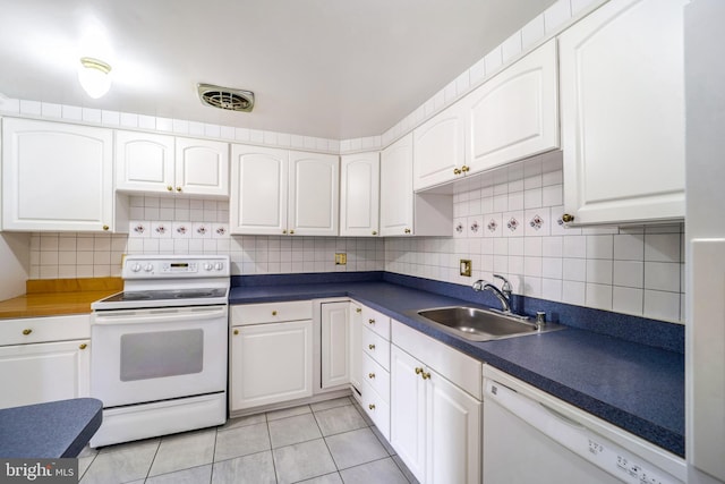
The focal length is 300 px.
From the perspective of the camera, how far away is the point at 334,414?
86.3 inches

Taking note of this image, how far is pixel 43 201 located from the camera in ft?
6.43

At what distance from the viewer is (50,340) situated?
1.75 meters

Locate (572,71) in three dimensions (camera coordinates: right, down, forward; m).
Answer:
(0.74, -0.60, 1.06)

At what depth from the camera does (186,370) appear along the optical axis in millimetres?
1929

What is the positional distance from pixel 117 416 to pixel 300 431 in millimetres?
1099

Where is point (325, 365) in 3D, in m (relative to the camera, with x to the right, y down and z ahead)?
(-0.28, 0.95, 2.31)

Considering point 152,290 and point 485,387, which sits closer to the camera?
point 485,387

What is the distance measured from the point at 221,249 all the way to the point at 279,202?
662 mm

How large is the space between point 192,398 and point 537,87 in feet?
8.31

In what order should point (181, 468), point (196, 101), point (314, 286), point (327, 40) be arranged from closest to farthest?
point (327, 40) → point (181, 468) → point (196, 101) → point (314, 286)

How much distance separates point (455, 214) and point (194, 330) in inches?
75.2

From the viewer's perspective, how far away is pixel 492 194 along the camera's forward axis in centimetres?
178

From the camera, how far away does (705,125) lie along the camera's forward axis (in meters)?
0.50

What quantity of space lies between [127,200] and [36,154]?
531 millimetres

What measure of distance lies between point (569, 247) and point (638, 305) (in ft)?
1.08

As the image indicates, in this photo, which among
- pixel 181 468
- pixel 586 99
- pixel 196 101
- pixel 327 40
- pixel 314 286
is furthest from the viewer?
pixel 314 286

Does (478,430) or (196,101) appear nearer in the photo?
(478,430)

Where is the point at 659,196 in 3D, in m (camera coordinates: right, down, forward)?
(0.83, -0.13, 0.84)

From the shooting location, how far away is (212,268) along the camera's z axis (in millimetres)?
2346

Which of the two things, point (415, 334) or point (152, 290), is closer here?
point (415, 334)

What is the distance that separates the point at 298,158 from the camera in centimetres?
252

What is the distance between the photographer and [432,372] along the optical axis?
136 centimetres
